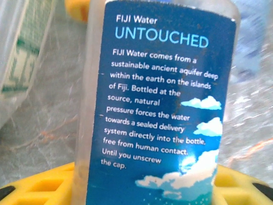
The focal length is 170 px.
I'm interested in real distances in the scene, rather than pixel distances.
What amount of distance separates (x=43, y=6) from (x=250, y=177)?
134 millimetres

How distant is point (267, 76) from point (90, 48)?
0.20 metres

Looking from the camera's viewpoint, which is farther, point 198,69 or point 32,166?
point 32,166

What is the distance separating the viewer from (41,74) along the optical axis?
133mm

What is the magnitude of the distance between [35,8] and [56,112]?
74mm

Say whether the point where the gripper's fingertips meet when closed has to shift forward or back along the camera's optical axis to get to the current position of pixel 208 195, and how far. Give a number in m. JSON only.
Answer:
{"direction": "back", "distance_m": 0.040}

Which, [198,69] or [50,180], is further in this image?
[50,180]

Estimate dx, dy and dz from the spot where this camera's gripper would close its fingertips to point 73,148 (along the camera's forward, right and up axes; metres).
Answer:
(0.041, -0.050, -0.002)

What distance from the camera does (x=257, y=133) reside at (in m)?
0.17

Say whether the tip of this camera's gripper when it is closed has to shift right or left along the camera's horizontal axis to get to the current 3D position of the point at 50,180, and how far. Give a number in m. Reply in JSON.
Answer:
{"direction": "left", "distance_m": 0.037}

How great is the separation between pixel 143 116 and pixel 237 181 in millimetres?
48

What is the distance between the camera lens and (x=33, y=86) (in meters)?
0.13

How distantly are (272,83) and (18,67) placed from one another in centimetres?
22.5

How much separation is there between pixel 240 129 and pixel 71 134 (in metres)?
0.16

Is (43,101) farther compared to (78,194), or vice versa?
(43,101)

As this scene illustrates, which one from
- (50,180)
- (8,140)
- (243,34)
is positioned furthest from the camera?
(243,34)

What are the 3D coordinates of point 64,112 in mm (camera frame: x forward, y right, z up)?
(135, -56, -8)

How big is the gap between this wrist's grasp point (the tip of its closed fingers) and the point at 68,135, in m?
0.07

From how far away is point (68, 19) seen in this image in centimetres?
13.9

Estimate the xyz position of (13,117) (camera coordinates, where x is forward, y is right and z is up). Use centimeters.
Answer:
(12.8, -9.3, -1.1)

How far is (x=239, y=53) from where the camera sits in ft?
0.56

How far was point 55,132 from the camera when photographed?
0.436ft

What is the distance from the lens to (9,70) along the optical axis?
0.278ft

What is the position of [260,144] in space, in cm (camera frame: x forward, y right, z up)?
(16.8, 12.8, -4.2)

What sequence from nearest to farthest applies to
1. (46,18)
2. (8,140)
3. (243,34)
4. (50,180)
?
1. (50,180)
2. (46,18)
3. (8,140)
4. (243,34)

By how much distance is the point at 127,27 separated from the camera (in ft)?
0.15

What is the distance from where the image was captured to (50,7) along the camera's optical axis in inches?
4.10
